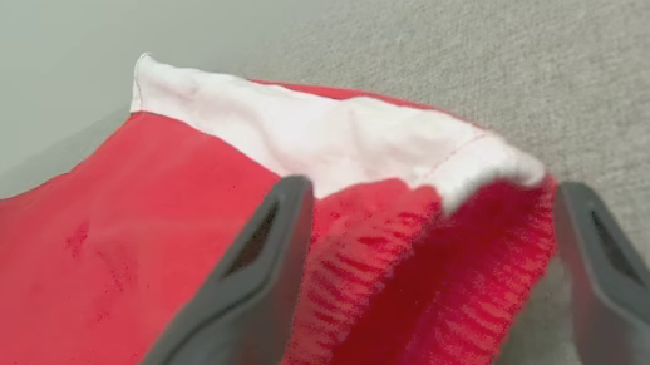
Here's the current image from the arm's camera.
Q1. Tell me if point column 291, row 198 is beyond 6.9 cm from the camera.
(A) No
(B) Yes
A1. (B)

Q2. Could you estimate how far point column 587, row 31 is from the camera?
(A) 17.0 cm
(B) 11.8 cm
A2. (A)

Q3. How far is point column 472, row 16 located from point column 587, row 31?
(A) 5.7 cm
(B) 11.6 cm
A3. (A)

